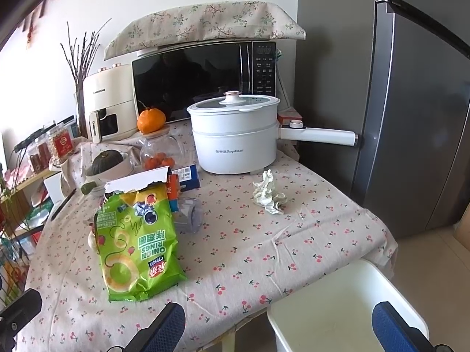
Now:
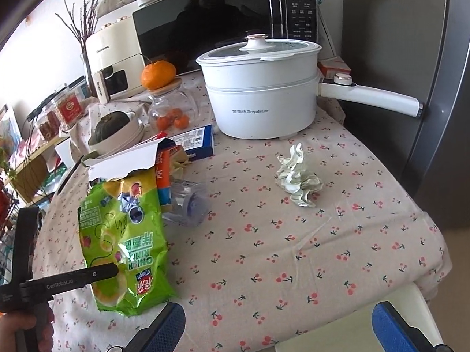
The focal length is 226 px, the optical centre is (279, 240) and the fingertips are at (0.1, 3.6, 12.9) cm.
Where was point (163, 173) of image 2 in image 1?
[172, 189]
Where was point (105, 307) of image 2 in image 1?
[117, 294]
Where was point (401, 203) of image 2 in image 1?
[347, 205]
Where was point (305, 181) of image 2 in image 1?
[274, 195]
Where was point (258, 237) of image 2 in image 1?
[245, 235]
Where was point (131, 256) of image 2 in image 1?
[145, 248]
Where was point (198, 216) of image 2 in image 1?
[196, 226]
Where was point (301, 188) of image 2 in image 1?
[272, 200]
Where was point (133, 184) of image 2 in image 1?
[148, 195]
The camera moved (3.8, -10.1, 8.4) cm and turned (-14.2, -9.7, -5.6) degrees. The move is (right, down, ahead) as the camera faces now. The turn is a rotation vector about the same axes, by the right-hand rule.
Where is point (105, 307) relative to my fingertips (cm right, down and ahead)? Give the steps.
Match in image 1: (117, 294)
Lens distortion: too large to triangulate
Depth ≈ 22.1 cm
Right of the camera ≈ -22.7 cm
Down from the camera ≈ 8.8 cm
Offset = (right, down, depth) − fingertips = (-22.7, 8.8, 22.1) − (0.1, 3.6, 12.9) = (-22.8, 5.2, 9.2) cm
Between the fingers? no
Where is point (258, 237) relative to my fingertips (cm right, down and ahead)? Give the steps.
Match in image 1: (245, 235)
Lens distortion: small
Corrected for the turn = (245, 235) rotated by (14.2, 9.7, 5.6) degrees = (287, 176)
Parallax in y = 176 − 237 = -61 px
Pixels from centre = 176 − 240 = -64 px
Depth = (focal length × move down − pixels from centre × move ahead) / parallax = (226 × (-10.1) − (-64) × 8.4) / (-61) = (-2282.6 − (-537.6)) / (-61) = -1745 / (-61) = 28.6 cm
Right of the camera = (x − centre x) × depth / focal length = (258 − 279) × 28.6 / 226 = -2.7 cm
Down from the camera = (y − centre y) × depth / focal length = (237 − 240) × 28.6 / 226 = -0.4 cm
Offset = (right, down, depth) − fingertips = (-2.7, -0.4, 28.6) − (0.1, 3.6, 12.9) = (-2.8, -4.0, 15.7) cm
Between the fingers? no
